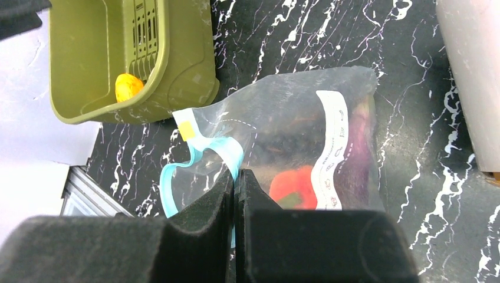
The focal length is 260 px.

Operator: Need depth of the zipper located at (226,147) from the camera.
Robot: about 16.7 centimeters
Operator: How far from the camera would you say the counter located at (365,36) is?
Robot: about 37.3 centimeters
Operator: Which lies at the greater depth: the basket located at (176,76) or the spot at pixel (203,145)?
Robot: the basket located at (176,76)
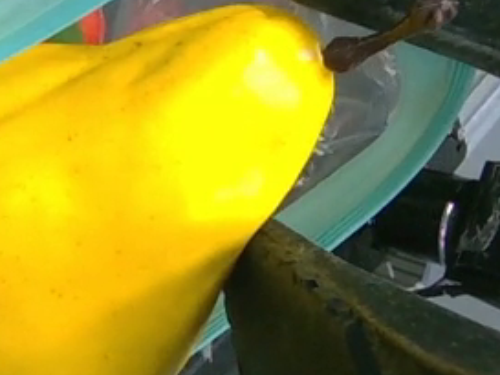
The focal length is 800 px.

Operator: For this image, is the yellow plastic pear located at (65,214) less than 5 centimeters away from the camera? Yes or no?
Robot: no
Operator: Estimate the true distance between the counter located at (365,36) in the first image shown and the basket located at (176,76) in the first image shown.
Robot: about 28.4 centimeters
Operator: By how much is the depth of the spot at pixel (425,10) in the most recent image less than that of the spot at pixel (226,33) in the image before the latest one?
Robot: 37.3 centimeters
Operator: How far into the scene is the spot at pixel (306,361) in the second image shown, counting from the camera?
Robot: about 10.8 centimeters
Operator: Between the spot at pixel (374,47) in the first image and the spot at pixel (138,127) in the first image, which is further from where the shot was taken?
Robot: the spot at pixel (138,127) in the first image
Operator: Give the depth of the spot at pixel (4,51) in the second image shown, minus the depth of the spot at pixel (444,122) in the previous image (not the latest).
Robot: -21.7 centimeters
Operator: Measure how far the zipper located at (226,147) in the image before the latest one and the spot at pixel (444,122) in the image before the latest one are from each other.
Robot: about 30.9 centimeters
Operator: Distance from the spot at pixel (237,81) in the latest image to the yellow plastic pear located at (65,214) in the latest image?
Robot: about 3.1 centimeters
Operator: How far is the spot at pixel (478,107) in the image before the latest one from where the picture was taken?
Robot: about 20.3 centimeters
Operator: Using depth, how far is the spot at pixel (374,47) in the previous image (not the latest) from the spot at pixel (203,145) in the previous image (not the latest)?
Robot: about 32.1 centimeters
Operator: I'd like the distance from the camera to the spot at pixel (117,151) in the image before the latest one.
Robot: about 61.1 centimeters
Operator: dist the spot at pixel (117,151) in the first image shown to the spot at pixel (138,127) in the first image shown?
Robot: about 9.0 centimeters
